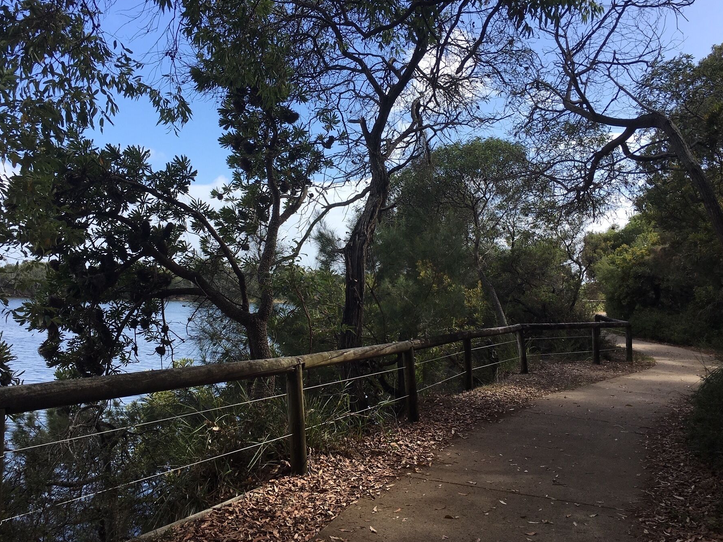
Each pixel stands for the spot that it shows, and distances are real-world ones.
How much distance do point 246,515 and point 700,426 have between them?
4506 mm

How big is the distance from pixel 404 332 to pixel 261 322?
559 cm

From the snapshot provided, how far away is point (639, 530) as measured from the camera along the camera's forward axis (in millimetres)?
3967

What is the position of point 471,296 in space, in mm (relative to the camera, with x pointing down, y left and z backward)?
(698, -2979, -16126)

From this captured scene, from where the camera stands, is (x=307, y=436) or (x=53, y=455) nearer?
(x=53, y=455)

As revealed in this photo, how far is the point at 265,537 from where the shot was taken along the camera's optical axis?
147 inches

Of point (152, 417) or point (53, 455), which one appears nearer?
point (53, 455)

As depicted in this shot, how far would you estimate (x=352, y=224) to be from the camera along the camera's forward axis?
11384 mm

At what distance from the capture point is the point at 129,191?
6659mm

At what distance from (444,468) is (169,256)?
13.6ft

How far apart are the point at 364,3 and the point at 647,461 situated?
18.4 feet

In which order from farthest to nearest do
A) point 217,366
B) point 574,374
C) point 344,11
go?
point 574,374
point 344,11
point 217,366

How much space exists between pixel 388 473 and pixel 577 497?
1514 millimetres

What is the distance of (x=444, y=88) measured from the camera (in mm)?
8205

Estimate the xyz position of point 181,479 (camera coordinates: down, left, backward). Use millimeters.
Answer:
(1635, 1413, -4615)

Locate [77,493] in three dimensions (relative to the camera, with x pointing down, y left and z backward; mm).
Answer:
(1420, 1807, -3735)

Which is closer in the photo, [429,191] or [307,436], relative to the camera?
[307,436]

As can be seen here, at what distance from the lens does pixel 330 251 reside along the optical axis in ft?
41.9

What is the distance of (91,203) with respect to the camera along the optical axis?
6.36 meters

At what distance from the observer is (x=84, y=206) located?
250 inches

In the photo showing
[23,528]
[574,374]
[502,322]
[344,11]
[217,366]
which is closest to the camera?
[23,528]

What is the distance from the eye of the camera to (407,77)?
737cm

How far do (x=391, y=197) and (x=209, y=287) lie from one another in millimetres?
5246
